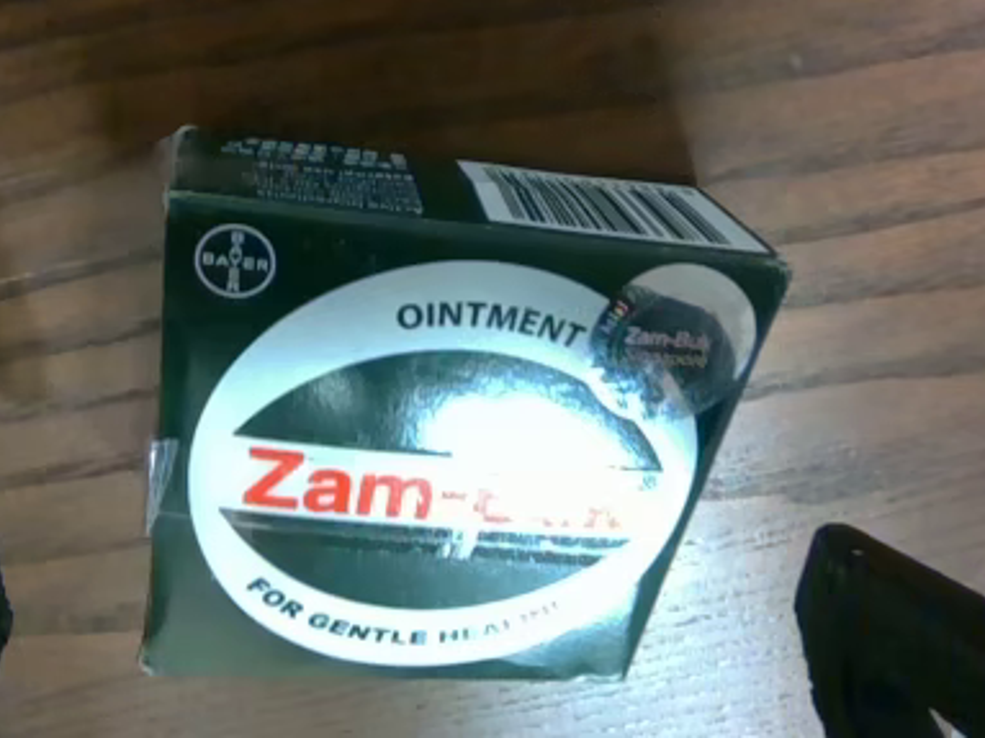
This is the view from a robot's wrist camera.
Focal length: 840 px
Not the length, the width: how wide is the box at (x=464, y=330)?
0.058 metres or so.
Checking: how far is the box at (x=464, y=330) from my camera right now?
0.081 metres or so.
